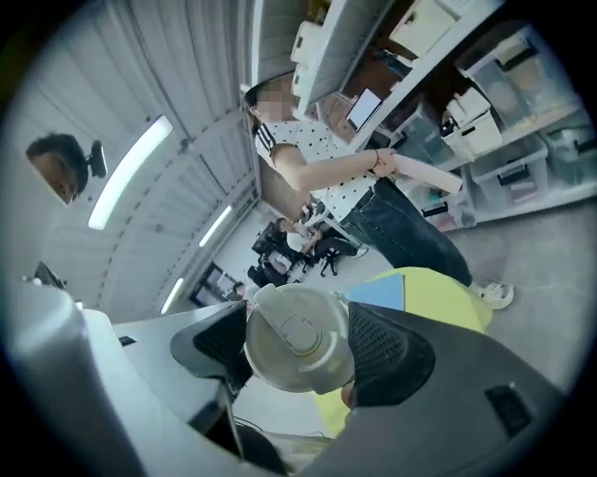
**Question:** At what distance from the camera does the flip lid seen at x=297, y=340 appear?
**Answer:** around 8 centimetres

**Question:** Distance from camera: which is greater, the point at x=263, y=245 or the point at x=173, y=217?
**Answer:** the point at x=263, y=245

**Question:** How much distance lies between the point at x=173, y=217 and the flip lid seen at x=297, y=340, point to point?
**Answer:** around 323 centimetres

**Question:** Distance of the point at x=196, y=279 from the lens?
**Answer:** around 426 centimetres

**Question:** How far does the point at x=226, y=238 lie from the point of view of this shot?
**Answer:** around 460 centimetres

**Question:** If I'm looking through this camera, how far away is the point at x=234, y=221?
**Answer:** around 460 centimetres

**Question:** Is the point at x=358, y=278 set back farther from the camera than the point at x=246, y=171?
**Answer:** no

